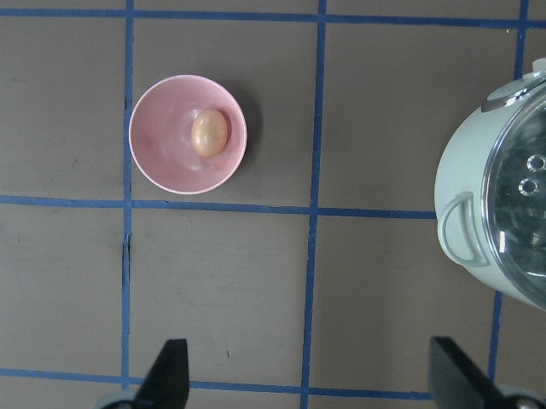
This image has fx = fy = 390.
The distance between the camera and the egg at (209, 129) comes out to 0.459 metres.
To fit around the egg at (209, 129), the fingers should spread 0.042 metres.
